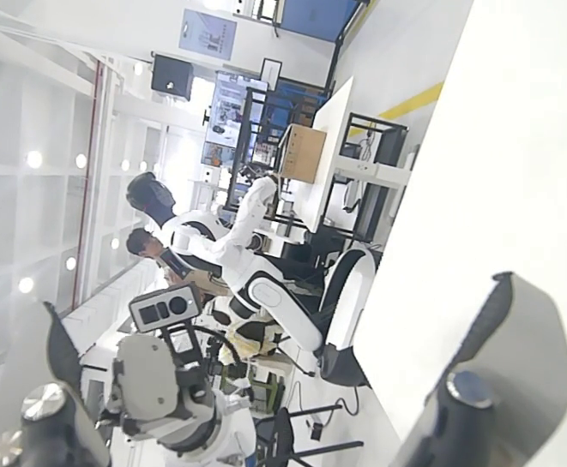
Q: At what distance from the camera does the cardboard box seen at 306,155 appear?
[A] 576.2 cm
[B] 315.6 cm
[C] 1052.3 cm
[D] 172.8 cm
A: D
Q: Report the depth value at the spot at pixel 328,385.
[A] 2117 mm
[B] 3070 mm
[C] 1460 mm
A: B
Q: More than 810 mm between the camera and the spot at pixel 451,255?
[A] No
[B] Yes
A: A
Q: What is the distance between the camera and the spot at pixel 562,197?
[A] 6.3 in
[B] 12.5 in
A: B
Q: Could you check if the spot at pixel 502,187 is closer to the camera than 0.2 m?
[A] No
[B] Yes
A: A
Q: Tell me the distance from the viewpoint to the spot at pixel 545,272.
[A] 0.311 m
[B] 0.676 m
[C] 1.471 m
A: A
